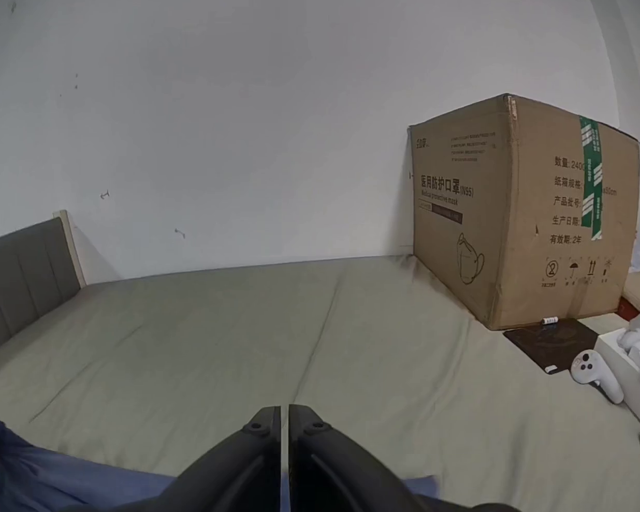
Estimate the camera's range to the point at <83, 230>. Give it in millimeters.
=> 1055
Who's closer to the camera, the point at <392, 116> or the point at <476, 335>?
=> point at <476, 335>
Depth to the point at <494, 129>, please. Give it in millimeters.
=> 523
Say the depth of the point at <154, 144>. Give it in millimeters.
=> 991
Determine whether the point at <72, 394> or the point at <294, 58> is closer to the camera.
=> point at <72, 394>
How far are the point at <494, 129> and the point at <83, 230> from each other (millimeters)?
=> 1544
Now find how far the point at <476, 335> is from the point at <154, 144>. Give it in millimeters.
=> 1234
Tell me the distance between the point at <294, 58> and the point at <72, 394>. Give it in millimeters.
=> 1219
